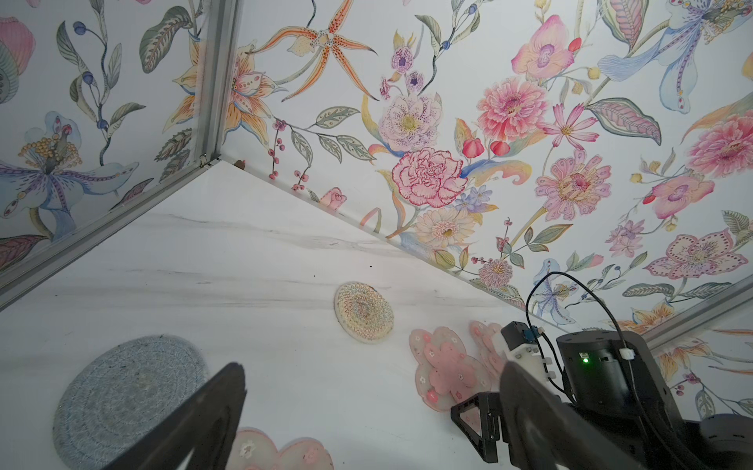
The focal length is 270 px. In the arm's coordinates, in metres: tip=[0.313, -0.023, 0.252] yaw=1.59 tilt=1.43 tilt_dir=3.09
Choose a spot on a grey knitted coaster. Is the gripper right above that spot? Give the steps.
Grey knitted coaster: pixel (130, 398)
Going straight down, the gripper lands: below the image
Error right in the image: about -0.123 m
Error up in the image: about 0.064 m
Image right, in the arm's axes = (cos(yaw), sin(yaw)) = (cos(1.59), sin(1.59)) = (-0.019, 1.000)
Image up, in the arm's axes = (-sin(yaw), cos(yaw)) = (-1.000, -0.019)
Move = error right * image right + error up * image up = -0.123 * (-0.019, 1.000) + 0.064 * (-1.000, -0.019) = (-0.062, -0.124) m
Goal = tip + move = (0.313, -0.023) + (-0.062, -0.124) = (0.251, -0.147) m
Length of the move = sqrt((-0.062)^2 + (-0.124)^2) = 0.139 m
Lined up (within 0.02 m)? 0.139 >= 0.02, so no
